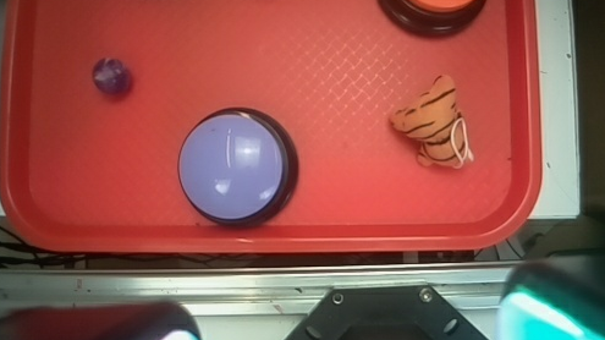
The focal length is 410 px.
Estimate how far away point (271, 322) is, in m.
0.288
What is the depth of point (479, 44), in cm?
30.5
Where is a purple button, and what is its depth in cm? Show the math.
Location: (232, 165)
Endpoints: (237, 109), (237, 225)
Apparent size = 225 - 109 = 116 px
True size ≈ 7.7 cm
Distance from the camera = focal length * true size / apparent size = 410 * 7.7 / 116 = 27.2 cm
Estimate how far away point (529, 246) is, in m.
0.302
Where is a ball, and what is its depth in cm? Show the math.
Location: (111, 75)
Endpoints: (97, 62), (126, 92)
Apparent size = sqrt((126 - 97)^2 + (92 - 62)^2) = 42 px
True size ≈ 2.7 cm
Distance from the camera = focal length * true size / apparent size = 410 * 2.7 / 42 = 26.4 cm
